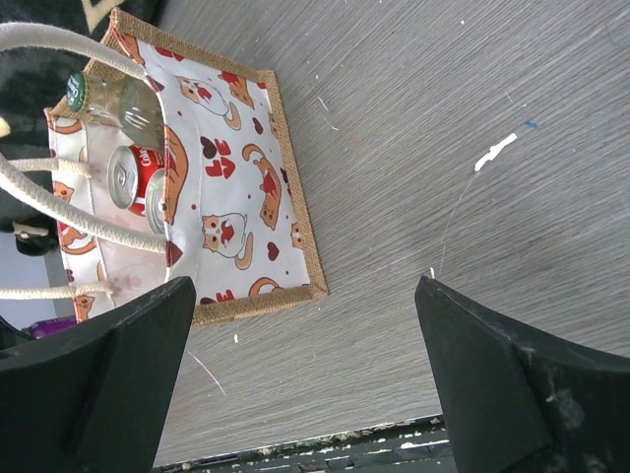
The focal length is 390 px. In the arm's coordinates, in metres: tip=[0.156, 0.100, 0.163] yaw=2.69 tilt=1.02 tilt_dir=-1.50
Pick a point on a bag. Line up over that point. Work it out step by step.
Bag: at (239, 232)
Spot straight below the gripper: (448, 258)
Offset right in the image ~ -0.120 m
Offset up in the image ~ 0.018 m
Image right, in the arm's axes = (cos(yaw), sin(yaw)) = (cos(2.69), sin(2.69)) = (-0.900, 0.436)
Image up, in the arm's axes = (-sin(yaw), cos(yaw)) = (-0.436, -0.900)
Move = offset right * image right + offset up * image up = -0.120 * (-0.900, 0.436) + 0.018 * (-0.436, -0.900) = (0.100, -0.069) m
New position = tip + move = (0.156, 0.100) + (0.100, -0.069) = (0.256, 0.031) m
Distance to move = sqrt(0.100**2 + (-0.069)**2) = 0.121 m
Lined up to begin with (within 0.02 m)? 0.121 >= 0.02, so no
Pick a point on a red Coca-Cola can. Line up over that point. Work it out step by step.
Red Coca-Cola can: at (134, 163)
Spot straight below the gripper: (448, 258)
Offset right in the image ~ -0.216 m
Offset up in the image ~ 0.074 m
Image right, in the arm's axes = (cos(yaw), sin(yaw)) = (cos(2.69), sin(2.69)) = (-0.900, 0.436)
Image up, in the arm's axes = (-sin(yaw), cos(yaw)) = (-0.436, -0.900)
Move = offset right * image right + offset up * image up = -0.216 * (-0.900, 0.436) + 0.074 * (-0.436, -0.900) = (0.162, -0.161) m
New position = tip + move = (0.156, 0.100) + (0.162, -0.161) = (0.318, -0.061) m
Distance to move = sqrt(0.162**2 + (-0.161)**2) = 0.228 m
Lined up to begin with (within 0.02 m)? 0.228 >= 0.02, so no
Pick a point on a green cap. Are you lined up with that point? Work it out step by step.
Green cap: at (77, 84)
Spot straight below the gripper: (448, 258)
Offset right in the image ~ -0.187 m
Offset up in the image ~ 0.117 m
Image right, in the arm's axes = (cos(yaw), sin(yaw)) = (cos(2.69), sin(2.69)) = (-0.900, 0.436)
Image up, in the arm's axes = (-sin(yaw), cos(yaw)) = (-0.436, -0.900)
Move = offset right * image right + offset up * image up = -0.187 * (-0.900, 0.436) + 0.117 * (-0.436, -0.900) = (0.117, -0.187) m
New position = tip + move = (0.156, 0.100) + (0.117, -0.187) = (0.273, -0.087) m
Distance to move = sqrt(0.117**2 + (-0.187)**2) = 0.221 m
Lined up (within 0.02 m)? 0.221 >= 0.02, so no
